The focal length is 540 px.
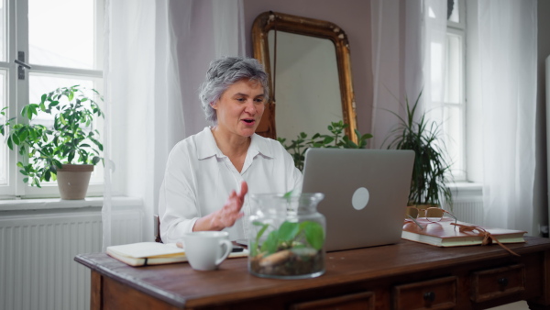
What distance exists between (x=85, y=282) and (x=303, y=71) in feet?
5.69

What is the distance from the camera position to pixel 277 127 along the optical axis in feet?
10.4

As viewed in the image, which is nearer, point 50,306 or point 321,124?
point 50,306

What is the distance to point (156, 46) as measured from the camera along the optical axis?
103 inches

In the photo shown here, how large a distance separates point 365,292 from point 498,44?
11.4 ft

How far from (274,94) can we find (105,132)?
105cm

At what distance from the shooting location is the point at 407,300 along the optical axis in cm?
133

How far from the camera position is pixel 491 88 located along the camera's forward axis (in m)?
4.09

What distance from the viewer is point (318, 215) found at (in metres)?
1.17

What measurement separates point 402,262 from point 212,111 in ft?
3.51

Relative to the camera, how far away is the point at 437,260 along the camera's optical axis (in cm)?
141

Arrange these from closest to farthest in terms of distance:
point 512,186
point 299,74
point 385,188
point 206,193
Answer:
point 385,188, point 206,193, point 299,74, point 512,186

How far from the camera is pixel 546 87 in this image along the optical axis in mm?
4320

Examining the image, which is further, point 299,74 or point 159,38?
point 299,74

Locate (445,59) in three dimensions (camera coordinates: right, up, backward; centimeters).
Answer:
(121, 68, -385)

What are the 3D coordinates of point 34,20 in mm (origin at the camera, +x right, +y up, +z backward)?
(-1209, 675, -2729)

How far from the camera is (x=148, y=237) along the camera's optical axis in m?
2.60

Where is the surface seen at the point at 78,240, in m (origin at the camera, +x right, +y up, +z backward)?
(-0.91, -0.40, -2.52)

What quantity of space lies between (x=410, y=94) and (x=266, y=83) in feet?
6.28

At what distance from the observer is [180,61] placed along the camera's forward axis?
2.71 meters

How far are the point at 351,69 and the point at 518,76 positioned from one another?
1.54 meters

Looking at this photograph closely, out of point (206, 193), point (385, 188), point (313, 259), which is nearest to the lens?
point (313, 259)

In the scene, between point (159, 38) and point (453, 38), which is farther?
point (453, 38)
